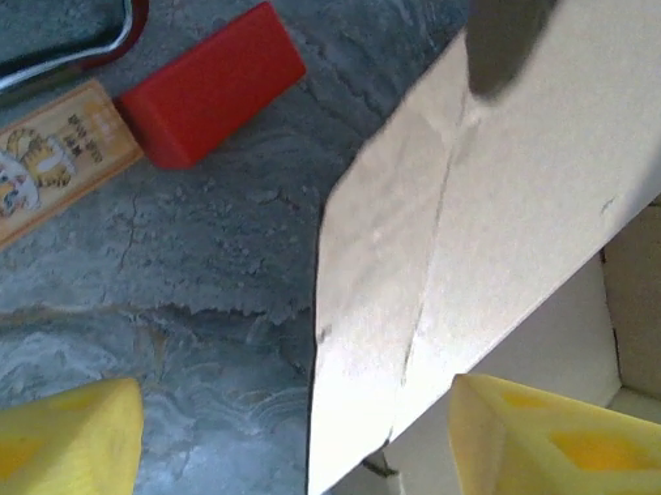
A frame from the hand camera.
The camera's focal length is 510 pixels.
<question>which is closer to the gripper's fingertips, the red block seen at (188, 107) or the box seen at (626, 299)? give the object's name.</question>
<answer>The red block.</answer>
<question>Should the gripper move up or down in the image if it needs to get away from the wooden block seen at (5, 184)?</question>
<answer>Down.</answer>
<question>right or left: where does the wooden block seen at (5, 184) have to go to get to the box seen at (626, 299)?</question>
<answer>Right.</answer>
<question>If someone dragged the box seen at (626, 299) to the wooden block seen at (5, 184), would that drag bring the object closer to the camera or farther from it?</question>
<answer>Closer.</answer>
